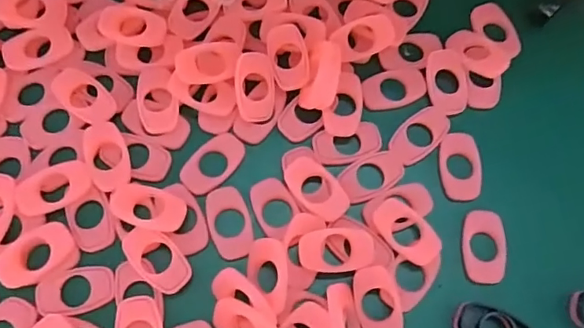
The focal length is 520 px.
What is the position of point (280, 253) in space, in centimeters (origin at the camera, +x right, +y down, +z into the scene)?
(-0.5, 3.8, 22.2)

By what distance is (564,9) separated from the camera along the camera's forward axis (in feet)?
0.910

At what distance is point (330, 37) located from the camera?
25.3 cm

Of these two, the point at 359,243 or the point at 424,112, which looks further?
the point at 424,112

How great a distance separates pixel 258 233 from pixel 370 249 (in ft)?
0.164

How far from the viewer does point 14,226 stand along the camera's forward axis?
227mm

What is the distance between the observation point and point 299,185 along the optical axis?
23.5cm

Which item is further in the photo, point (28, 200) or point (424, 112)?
point (424, 112)

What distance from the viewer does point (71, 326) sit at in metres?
0.214

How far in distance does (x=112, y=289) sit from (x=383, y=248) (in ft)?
0.390

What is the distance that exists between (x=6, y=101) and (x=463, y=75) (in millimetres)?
220

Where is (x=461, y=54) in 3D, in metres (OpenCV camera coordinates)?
(0.084, -0.055, 0.260)

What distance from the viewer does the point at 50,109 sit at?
0.808 ft

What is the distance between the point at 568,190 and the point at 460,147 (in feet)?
0.246

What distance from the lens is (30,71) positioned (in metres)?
0.250

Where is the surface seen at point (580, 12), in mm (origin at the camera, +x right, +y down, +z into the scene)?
(153, -81, 278)

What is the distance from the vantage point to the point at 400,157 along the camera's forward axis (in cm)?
24.6

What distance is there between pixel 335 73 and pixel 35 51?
0.145 metres

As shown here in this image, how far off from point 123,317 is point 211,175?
2.80 inches

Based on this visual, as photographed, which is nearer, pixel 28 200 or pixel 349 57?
pixel 28 200

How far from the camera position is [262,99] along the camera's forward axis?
24.6 centimetres
